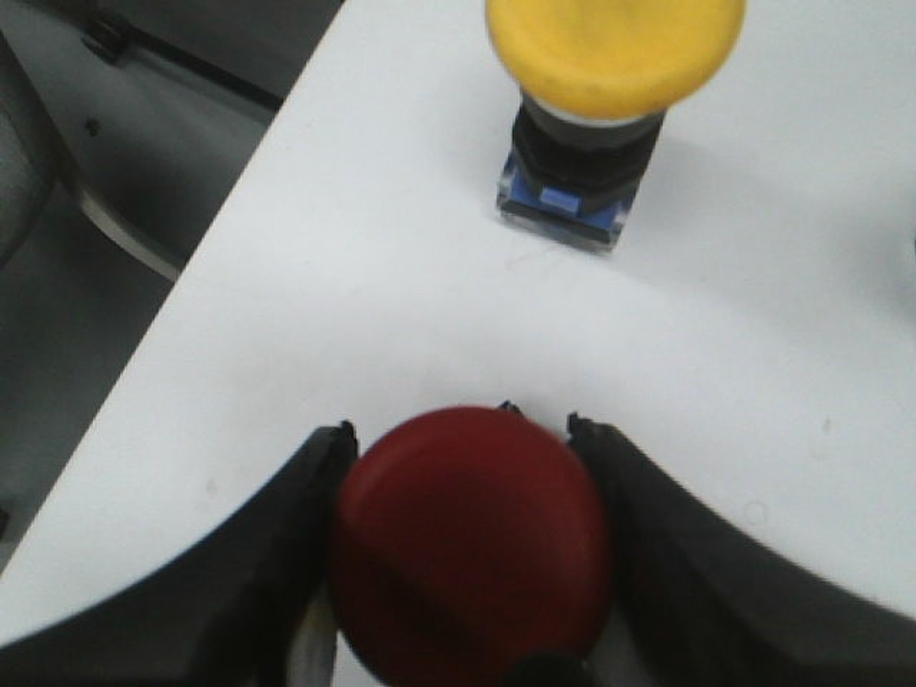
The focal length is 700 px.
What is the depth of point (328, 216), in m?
0.179
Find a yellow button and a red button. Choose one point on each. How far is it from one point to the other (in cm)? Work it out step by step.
Yellow button: pixel (596, 57), depth: about 10.1 cm
Red button: pixel (473, 537), depth: about 9.3 cm
Difference in the image plane: about 6.8 cm
Depth difference = 10.1 - 9.3 = 0.8 cm
Straight-line distance = sqrt(difference in the image plane^2 + depth difference^2) = sqrt(6.8^2 + 0.8^2) = 6.8 cm
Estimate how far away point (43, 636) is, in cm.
6.3
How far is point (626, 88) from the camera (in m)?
0.100
